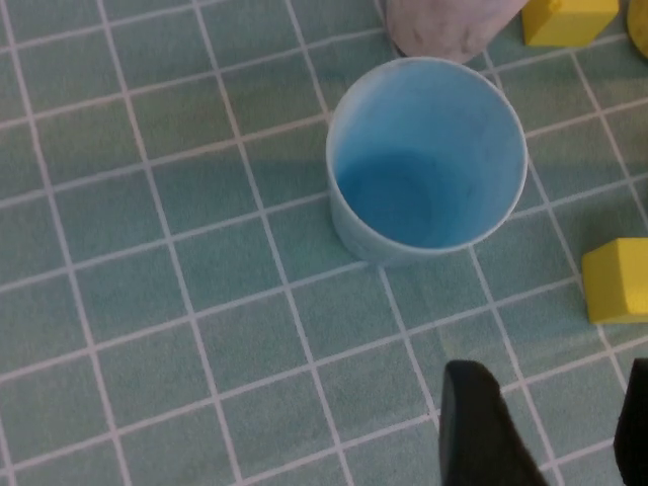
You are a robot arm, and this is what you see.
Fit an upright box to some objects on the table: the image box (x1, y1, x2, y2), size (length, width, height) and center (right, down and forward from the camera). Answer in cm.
- light blue cup: [326, 58, 528, 264]; [7.4, 7.3, 8.4]; [3.7, -2.7, 27.6] cm

